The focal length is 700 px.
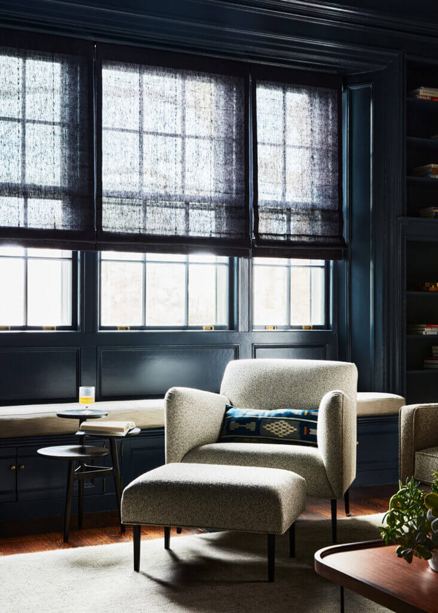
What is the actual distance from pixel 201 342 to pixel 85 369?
0.79 meters

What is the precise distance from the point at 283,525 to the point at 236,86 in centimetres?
308

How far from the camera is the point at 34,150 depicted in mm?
4195

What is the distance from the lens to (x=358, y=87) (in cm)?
507

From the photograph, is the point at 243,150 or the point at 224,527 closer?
the point at 224,527

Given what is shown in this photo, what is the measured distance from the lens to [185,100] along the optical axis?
459 cm

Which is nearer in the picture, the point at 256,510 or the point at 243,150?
the point at 256,510

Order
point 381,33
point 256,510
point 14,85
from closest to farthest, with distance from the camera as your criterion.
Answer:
point 256,510
point 14,85
point 381,33

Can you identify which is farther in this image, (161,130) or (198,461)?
(161,130)

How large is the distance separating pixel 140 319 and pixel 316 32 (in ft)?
7.53

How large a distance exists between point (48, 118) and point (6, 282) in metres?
1.02

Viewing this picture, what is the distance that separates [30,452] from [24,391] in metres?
0.52

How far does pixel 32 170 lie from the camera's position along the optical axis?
418 centimetres

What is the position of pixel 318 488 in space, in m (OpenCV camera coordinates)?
(0.46, 0.86, 3.31)

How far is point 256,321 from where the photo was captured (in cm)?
496

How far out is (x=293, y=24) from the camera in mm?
4742

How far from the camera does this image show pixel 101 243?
436cm

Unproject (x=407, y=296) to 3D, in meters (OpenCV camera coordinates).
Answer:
(1.38, -0.08, 5.18)

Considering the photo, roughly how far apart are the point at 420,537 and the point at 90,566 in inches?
61.3

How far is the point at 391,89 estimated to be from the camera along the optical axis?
498 centimetres

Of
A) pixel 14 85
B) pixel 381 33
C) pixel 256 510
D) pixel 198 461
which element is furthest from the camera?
pixel 381 33

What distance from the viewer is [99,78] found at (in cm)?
437

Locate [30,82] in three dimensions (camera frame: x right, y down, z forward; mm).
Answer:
(-1123, -1333, 4191)
